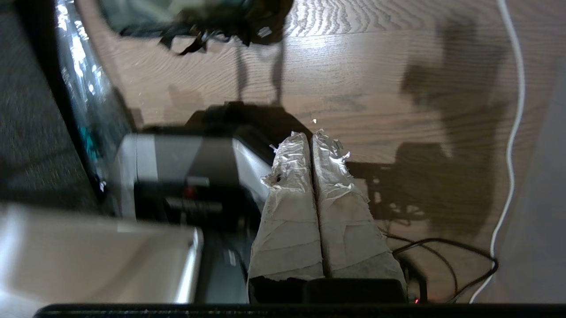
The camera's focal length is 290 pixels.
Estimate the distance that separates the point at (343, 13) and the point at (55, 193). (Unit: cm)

That's roughly 87.2 cm.

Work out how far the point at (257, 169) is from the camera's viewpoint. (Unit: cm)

Its depth is about 51.4 cm.

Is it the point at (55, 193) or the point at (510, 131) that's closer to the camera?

I'd say the point at (510, 131).

